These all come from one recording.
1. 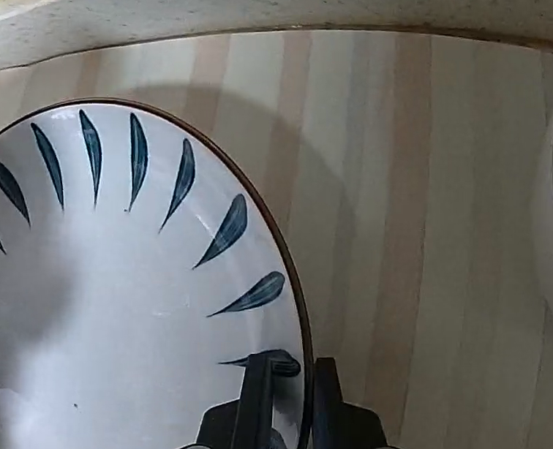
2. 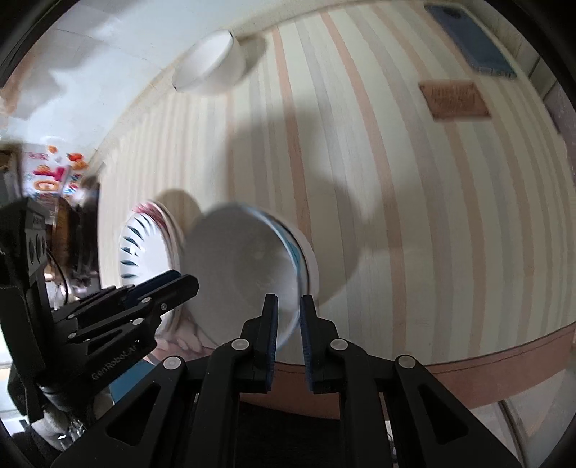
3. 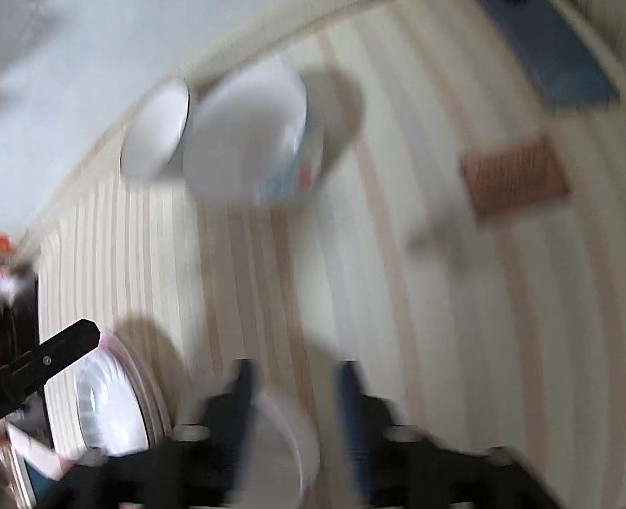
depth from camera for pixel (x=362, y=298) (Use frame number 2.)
About 20.8 centimetres.
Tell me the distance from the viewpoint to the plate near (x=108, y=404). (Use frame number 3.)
About 34.8 centimetres.
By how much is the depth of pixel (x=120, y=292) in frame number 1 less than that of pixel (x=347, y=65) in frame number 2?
3.7 centimetres.
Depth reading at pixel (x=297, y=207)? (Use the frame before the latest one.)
About 23.5 centimetres.
